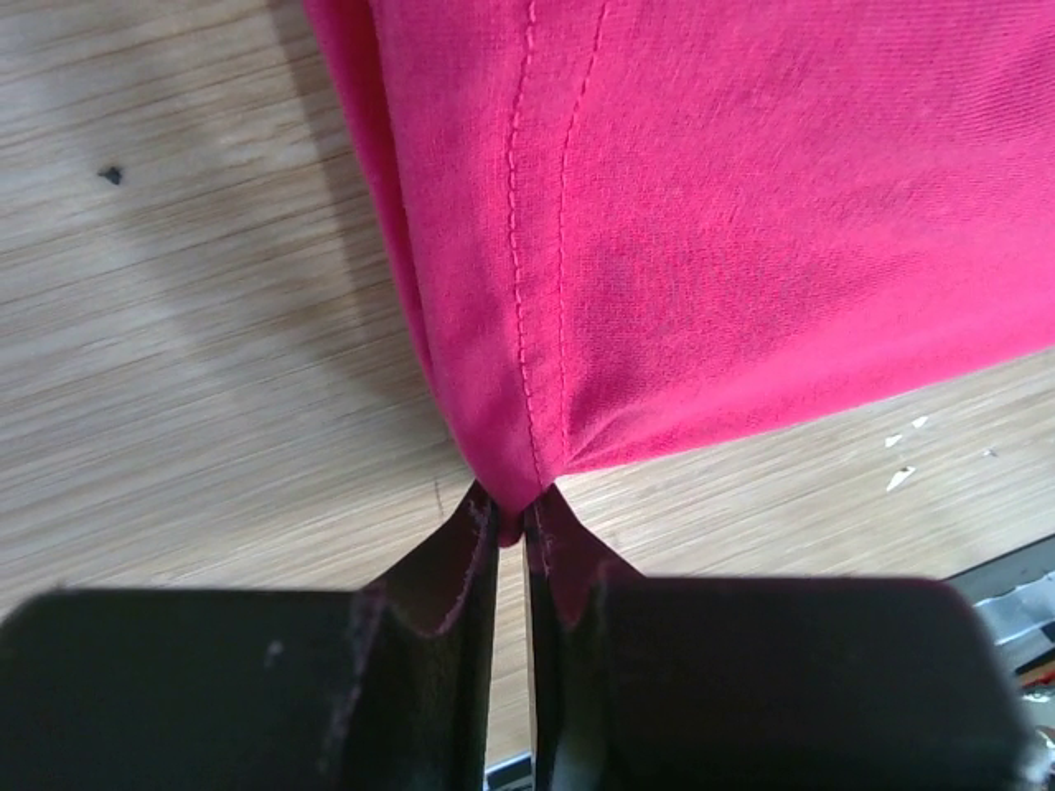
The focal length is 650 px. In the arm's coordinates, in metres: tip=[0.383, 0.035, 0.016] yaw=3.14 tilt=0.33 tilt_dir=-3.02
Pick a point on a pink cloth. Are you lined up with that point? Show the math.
Pink cloth: pixel (683, 223)
Where the gripper would land: (511, 471)
Gap right in the picture ≈ 0.029 m
Gap up in the picture ≈ 0.064 m
Picture right, in the arm's axes = (cos(yaw), sin(yaw)) = (cos(3.14), sin(3.14)) = (-1.000, 0.002)
Picture up, in the arm's axes = (-sin(yaw), cos(yaw)) = (-0.002, -1.000)
Move = gap right × picture right + gap up × picture up = 0.029 × (-1.000, 0.002) + 0.064 × (-0.002, -1.000) = (-0.029, -0.064) m
Goal = tip + move = (0.383, 0.035) + (-0.029, -0.064) = (0.354, -0.029) m
Length of the move = √((-0.029)² + (-0.064)²) = 0.070 m
Lined up (within 0.02 m)? 0.070 ≥ 0.02, so no
